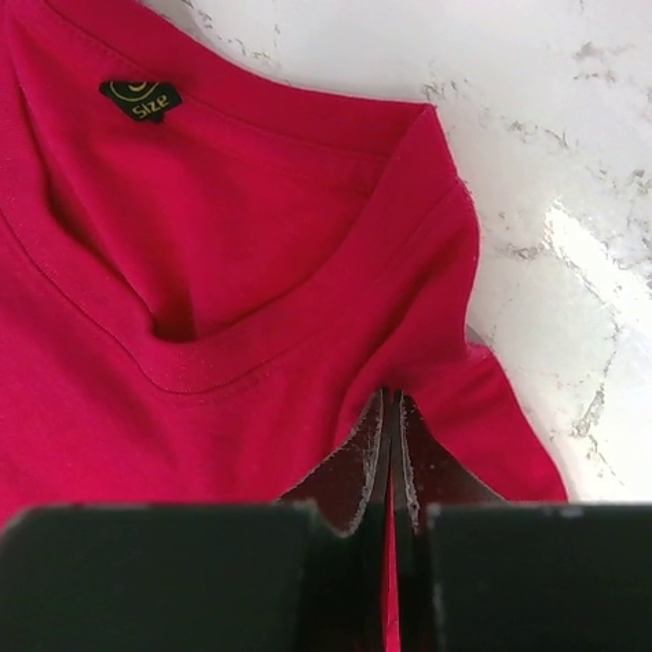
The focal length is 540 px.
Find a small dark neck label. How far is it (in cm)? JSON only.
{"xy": [146, 102], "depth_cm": 14.7}
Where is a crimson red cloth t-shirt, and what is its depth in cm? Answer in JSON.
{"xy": [196, 289], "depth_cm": 15.8}
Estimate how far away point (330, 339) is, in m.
0.156
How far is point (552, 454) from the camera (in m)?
0.160
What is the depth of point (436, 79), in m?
0.139
